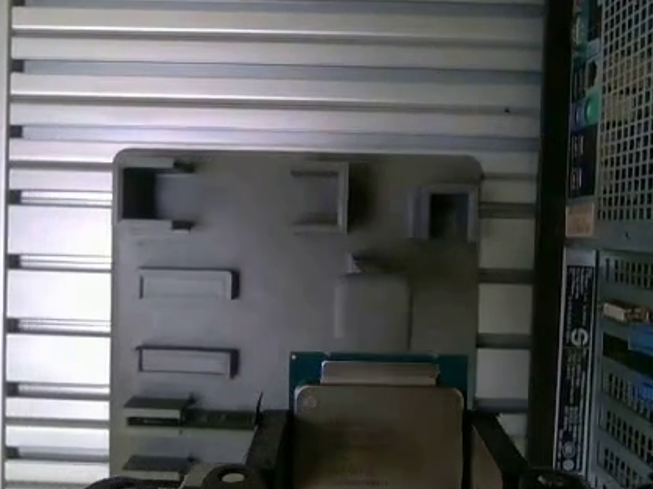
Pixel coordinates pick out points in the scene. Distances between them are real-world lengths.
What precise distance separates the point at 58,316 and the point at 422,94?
0.850 feet

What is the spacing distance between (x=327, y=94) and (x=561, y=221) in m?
0.155

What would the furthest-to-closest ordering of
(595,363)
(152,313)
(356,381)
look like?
(152,313) > (595,363) > (356,381)

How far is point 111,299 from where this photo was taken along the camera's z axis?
37.0 cm

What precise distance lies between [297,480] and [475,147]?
0.854ft

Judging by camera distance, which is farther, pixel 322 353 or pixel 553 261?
pixel 553 261

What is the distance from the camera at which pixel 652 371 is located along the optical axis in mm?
241

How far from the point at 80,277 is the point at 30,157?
0.079 metres

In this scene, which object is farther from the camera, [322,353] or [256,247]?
[256,247]

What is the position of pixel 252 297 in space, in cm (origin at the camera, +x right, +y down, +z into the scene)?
(-4.4, 3.2, 36.8)

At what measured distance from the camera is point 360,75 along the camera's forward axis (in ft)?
1.209

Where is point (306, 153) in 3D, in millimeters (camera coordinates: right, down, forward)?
(-12, -54, 368)

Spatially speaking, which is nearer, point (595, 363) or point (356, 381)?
point (356, 381)

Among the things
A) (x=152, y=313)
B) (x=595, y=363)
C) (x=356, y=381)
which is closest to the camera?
(x=356, y=381)

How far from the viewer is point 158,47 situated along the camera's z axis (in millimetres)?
371

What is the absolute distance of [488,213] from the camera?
0.369m

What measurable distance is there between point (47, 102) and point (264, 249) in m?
0.160

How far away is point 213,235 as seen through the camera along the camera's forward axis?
36.7cm

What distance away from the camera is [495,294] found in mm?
371

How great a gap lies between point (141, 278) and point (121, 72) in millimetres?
126

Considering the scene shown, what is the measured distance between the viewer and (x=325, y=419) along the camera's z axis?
0.512ft

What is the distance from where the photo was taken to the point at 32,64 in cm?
37.4

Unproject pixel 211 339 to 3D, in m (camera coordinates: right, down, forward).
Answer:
(-0.068, 0.057, 0.369)
